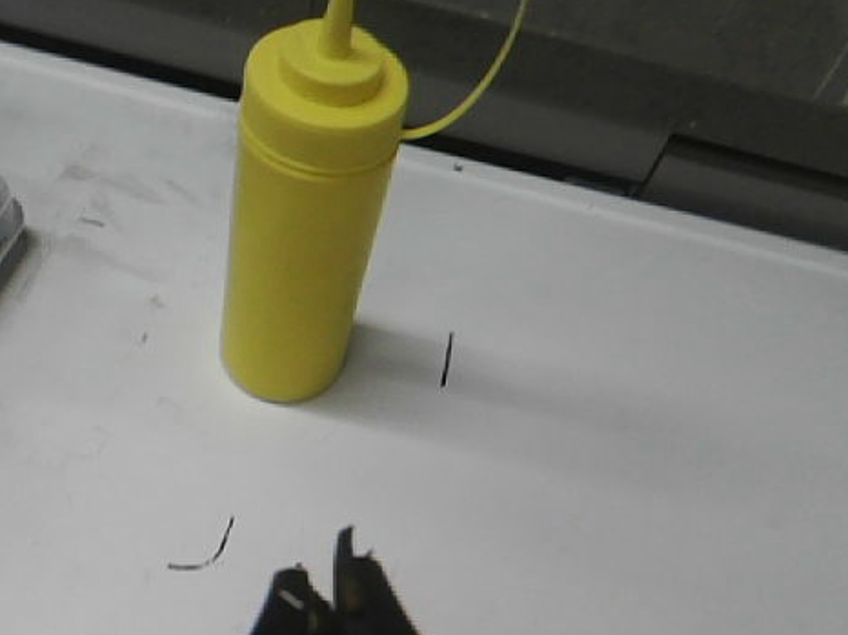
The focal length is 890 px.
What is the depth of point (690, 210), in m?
0.58
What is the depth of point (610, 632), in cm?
39.6
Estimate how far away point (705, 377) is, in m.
0.49
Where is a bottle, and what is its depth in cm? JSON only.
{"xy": [324, 93], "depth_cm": 31.4}
